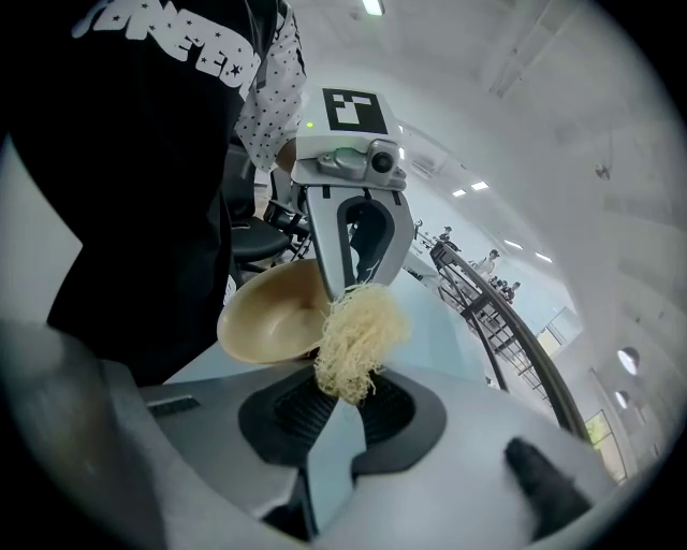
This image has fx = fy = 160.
Of the spot at column 413, row 345 and the spot at column 386, row 222, the camera is farther from the spot at column 413, row 345.
The range from the camera to the spot at column 434, row 230 is 212.2 inches.
Between the spot at column 382, row 129 and the spot at column 435, row 357, the nearer to the camera turns out to be the spot at column 382, row 129.
